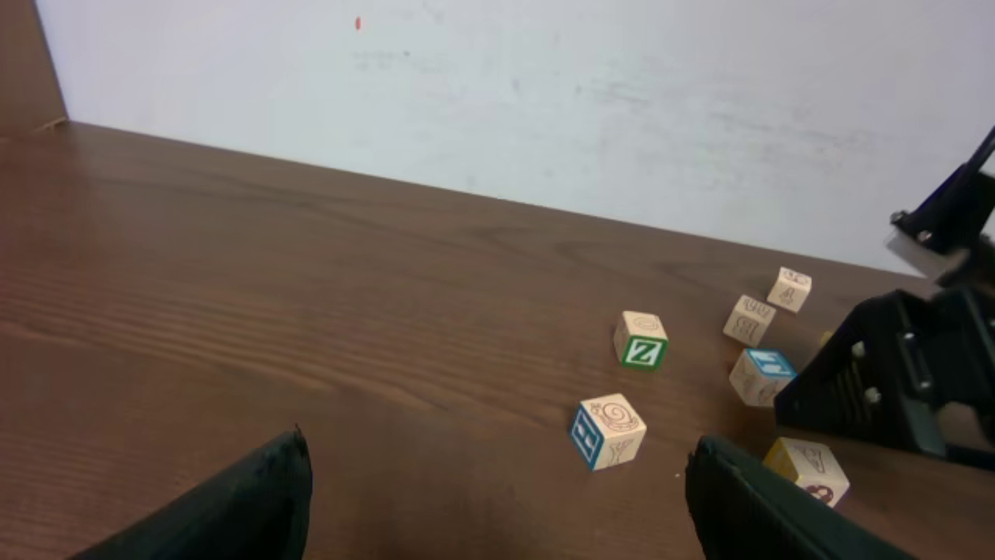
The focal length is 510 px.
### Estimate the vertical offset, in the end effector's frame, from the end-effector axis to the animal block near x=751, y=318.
Down by 14.1 cm

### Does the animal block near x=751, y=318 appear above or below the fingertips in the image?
Above

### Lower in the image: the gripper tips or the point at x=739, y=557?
The point at x=739, y=557

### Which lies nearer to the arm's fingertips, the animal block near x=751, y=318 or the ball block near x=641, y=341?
The ball block

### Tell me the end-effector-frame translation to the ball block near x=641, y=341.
Right by 10.3 cm, down by 13.0 cm and forward by 24.2 cm

